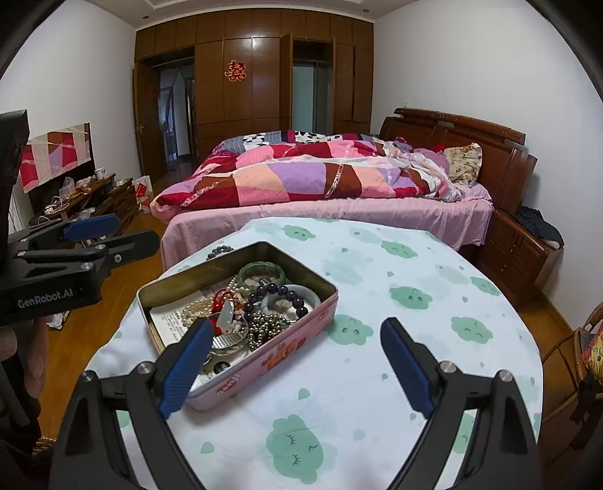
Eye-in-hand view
Input: From this vantage point, how far off is the spot at [311, 96], in feet?
Output: 11.0
Input: camera to the spot at [394, 137] distance pls
I need it in feet.
Output: 7.5
Input: Taking depth into account, what's the distance between the spot at [251, 65] and the spot at [311, 96], in feet?
Output: 4.5
Input: What's the range from the camera to the spot at [187, 220], in feet?
Output: 2.8
